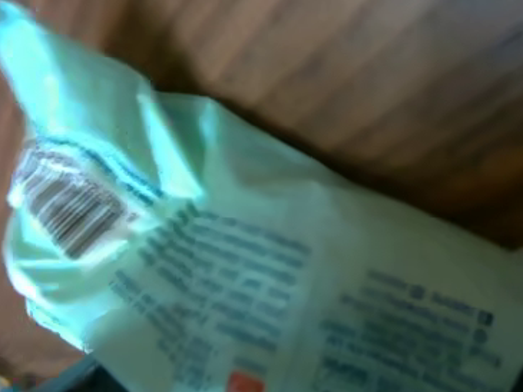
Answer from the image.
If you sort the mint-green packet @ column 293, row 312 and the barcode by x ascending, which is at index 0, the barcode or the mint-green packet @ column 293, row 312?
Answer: The barcode.
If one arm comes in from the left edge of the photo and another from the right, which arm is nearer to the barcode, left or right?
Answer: Left.
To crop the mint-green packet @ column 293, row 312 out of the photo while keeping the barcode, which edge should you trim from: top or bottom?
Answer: Bottom.
